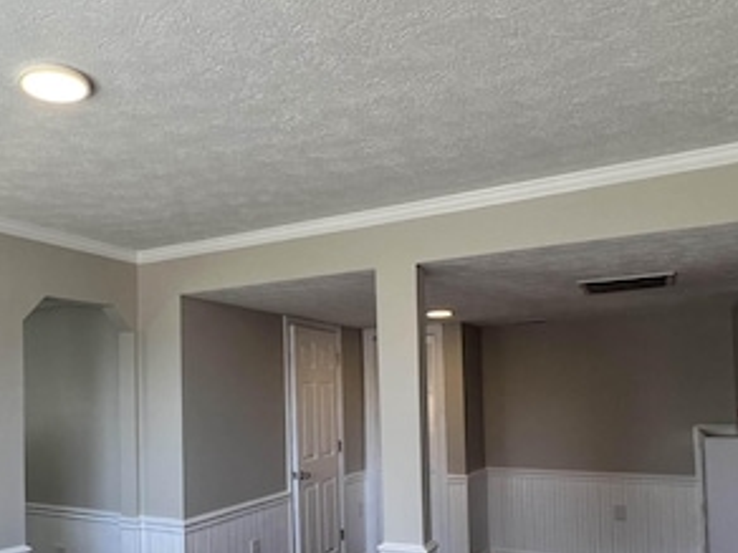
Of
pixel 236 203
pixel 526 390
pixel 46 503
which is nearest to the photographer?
pixel 236 203

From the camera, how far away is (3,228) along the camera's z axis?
9.52 feet

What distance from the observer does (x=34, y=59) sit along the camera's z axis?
1.60 metres

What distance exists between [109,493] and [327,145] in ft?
8.61

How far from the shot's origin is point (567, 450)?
232 inches

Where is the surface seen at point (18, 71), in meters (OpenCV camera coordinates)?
(-0.90, -0.51, 1.65)

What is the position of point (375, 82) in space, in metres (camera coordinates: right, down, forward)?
(-0.01, -0.50, 1.90)

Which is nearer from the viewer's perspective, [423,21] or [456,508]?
[423,21]

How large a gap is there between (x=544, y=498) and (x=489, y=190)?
12.7 feet

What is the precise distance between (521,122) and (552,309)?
3.02 meters

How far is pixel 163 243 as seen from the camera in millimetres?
3493

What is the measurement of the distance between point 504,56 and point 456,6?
29cm

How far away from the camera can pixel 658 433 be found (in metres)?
5.71

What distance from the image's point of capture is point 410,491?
9.57 feet

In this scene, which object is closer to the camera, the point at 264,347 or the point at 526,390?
the point at 264,347

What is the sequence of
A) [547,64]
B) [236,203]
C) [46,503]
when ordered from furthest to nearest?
[46,503] → [236,203] → [547,64]

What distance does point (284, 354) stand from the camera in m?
4.67

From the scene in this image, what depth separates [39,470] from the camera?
3881mm

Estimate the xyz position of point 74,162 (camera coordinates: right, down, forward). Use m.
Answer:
(-1.05, -0.39, 2.27)

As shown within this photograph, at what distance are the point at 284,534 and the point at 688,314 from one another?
367 cm

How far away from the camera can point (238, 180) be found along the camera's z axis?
258 centimetres

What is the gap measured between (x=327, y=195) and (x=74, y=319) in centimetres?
206
